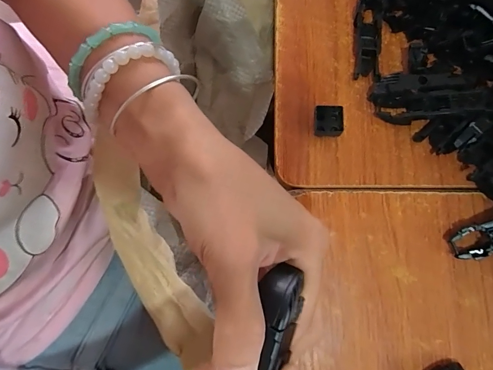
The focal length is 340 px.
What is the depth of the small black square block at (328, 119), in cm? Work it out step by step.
Opposite edges: (328, 105), (328, 137)
True size ≈ 2.3 cm
Size in pixels = 137 − 105 = 32 px
Depth = focal length × true size / size in pixels = 340 × 2.3 / 32 = 24.4 cm
